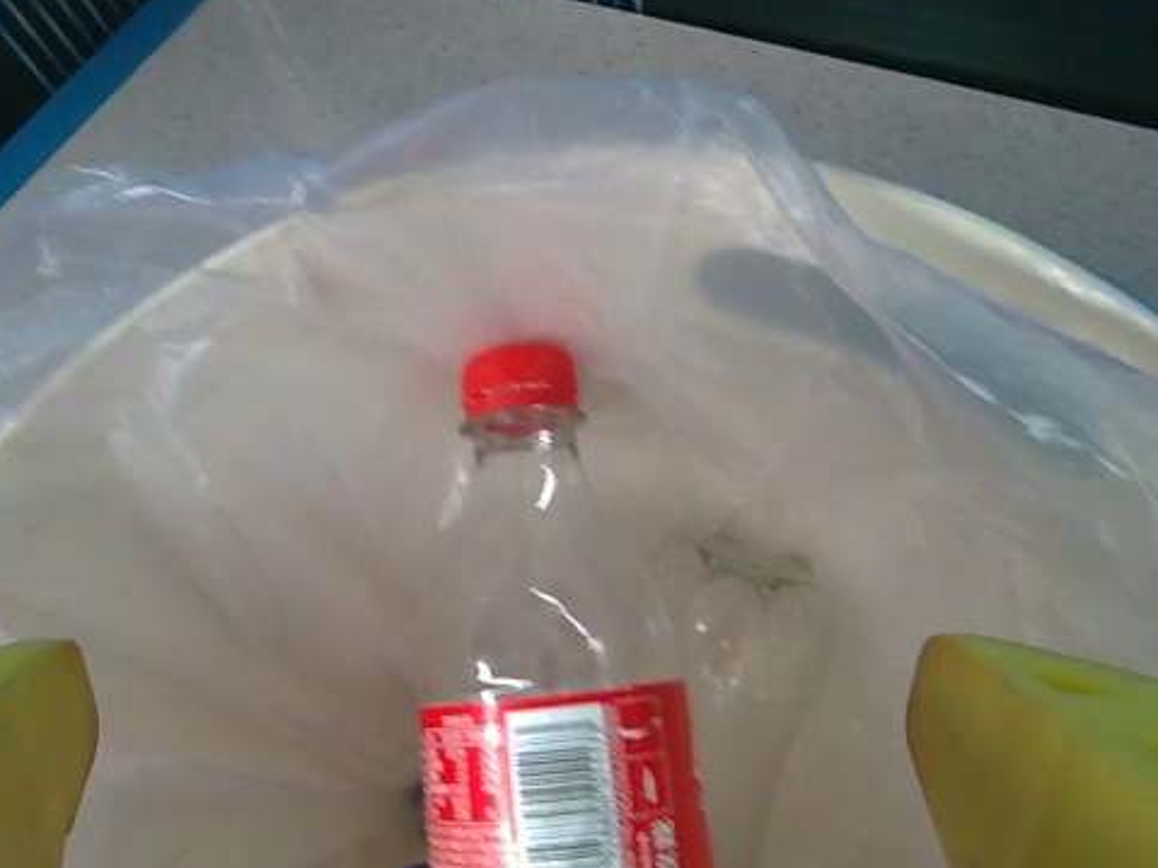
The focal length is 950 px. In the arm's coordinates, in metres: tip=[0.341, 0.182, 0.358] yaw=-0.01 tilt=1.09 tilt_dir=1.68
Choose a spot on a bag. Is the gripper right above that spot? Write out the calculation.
Bag: at (194, 230)
Going straight down, the gripper lands at: (639, 848)
Error right in the picture ≈ -0.073 m
Error up in the picture ≈ 0.107 m
Picture right, in the arm's axes = (cos(yaw), sin(yaw)) = (cos(-0.01), sin(-0.01)) = (1.000, -0.010)
Picture up, in the arm's axes = (-sin(yaw), cos(yaw)) = (0.010, 1.000)
Move = error right × picture right + error up × picture up = -0.073 × (1.000, -0.010) + 0.107 × (0.010, 1.000) = (-0.072, 0.108) m
Target = tip + move = (0.341, 0.182) + (-0.072, 0.108) = (0.269, 0.290) m
Distance to move = √((-0.072)² + 0.108²) = 0.130 m
Lined up (within 0.02 m)? 0.130 ≥ 0.02, so no
